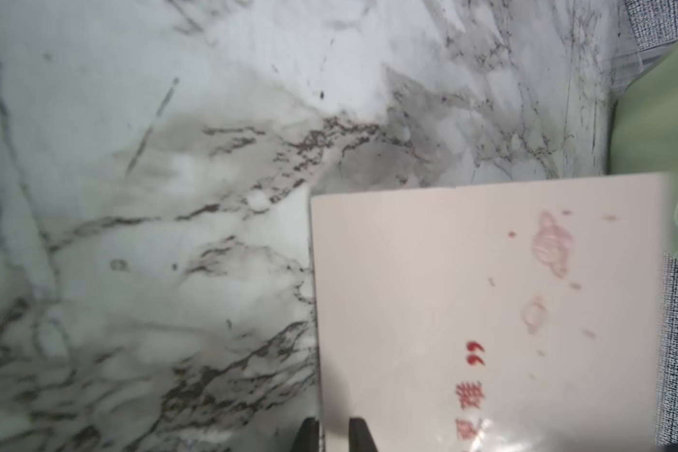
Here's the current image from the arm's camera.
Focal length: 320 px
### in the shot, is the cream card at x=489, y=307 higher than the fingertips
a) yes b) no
a)

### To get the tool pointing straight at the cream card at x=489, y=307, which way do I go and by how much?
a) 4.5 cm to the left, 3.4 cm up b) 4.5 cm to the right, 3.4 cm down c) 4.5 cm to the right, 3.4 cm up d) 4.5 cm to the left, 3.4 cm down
c)

